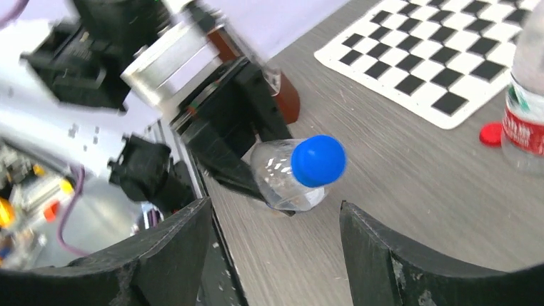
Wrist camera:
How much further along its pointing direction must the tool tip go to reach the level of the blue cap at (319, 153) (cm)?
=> 3.7
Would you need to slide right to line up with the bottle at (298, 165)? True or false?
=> True
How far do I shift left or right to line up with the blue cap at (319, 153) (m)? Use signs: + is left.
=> -0.025
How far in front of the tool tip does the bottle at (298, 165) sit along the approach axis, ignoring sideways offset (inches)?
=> 1.4
